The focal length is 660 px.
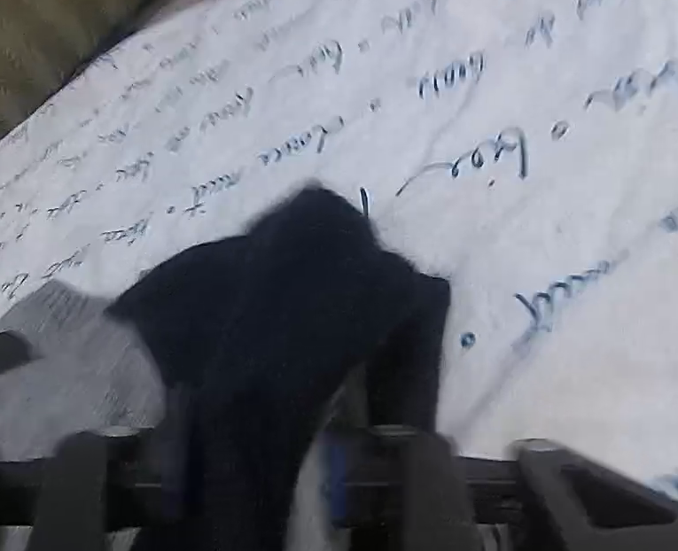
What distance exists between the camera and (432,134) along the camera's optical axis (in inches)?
10.47

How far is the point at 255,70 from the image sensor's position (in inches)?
16.27

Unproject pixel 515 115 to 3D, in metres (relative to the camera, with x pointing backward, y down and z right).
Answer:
(-0.242, -0.060, 0.068)

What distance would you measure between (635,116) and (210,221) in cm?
21.1

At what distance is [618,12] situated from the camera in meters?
0.239

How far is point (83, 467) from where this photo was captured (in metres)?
0.080

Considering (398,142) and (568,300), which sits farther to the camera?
(398,142)

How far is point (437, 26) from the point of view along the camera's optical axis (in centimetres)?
31.6

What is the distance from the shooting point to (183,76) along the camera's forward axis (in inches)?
19.32

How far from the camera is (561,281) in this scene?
0.187 m

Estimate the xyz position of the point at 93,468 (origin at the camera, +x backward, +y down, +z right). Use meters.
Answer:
(-0.080, 0.026, -0.032)

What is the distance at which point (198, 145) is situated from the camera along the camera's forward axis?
15.51 inches

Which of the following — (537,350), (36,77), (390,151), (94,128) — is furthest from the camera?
(36,77)

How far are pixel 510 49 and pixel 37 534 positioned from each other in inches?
10.35

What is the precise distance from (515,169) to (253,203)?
139 millimetres

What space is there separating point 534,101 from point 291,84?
0.564 feet

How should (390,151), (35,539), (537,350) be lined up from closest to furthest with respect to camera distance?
(35,539)
(537,350)
(390,151)

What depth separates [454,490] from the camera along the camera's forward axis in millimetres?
81

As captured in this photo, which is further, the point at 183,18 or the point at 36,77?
the point at 36,77

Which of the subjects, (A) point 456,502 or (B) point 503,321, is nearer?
(A) point 456,502

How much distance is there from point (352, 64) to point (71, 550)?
12.43 inches

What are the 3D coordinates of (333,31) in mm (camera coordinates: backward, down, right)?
(-379, -146, -1)

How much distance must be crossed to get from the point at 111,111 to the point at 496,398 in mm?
484
